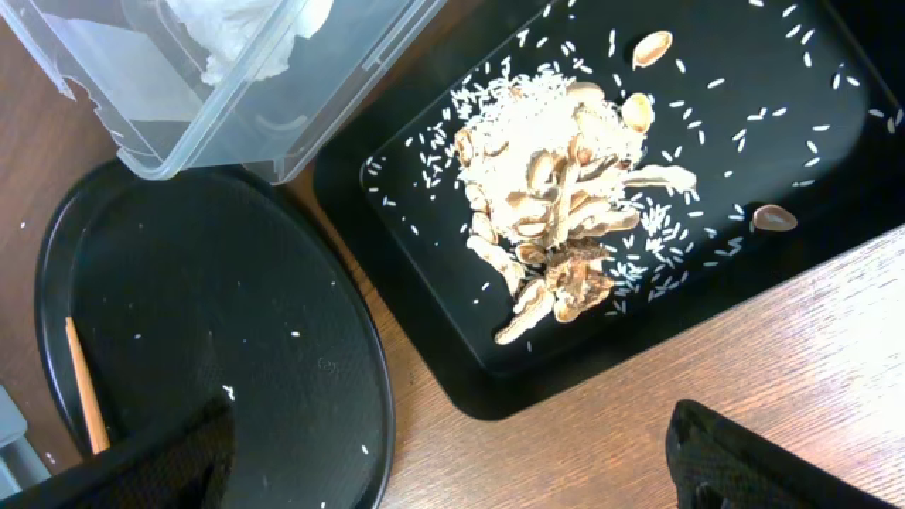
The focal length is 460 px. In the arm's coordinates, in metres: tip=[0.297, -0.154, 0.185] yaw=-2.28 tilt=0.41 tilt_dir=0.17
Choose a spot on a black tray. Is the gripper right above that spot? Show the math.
Black tray: pixel (429, 275)
Spot straight below the gripper: (546, 269)
Offset right in the image: about -0.077 m
Offset up in the image: about -0.013 m
Image right, in the arm's axes = (cos(yaw), sin(yaw)) = (cos(-2.28), sin(-2.28)) = (-0.651, -0.759)
Image up, in the arm's axes = (-sin(yaw), cos(yaw)) = (0.759, -0.651)
Move = offset right * image right + offset up * image up = -0.077 * (-0.651, -0.759) + (-0.013) * (0.759, -0.651) = (0.040, 0.067) m
Goal = tip + move = (0.297, -0.154) + (0.040, 0.067) = (0.337, -0.087) m
Distance to move = sqrt(0.040^2 + 0.067^2) = 0.078 m
Lined up (within 0.02 m)? 0.078 >= 0.02, so no
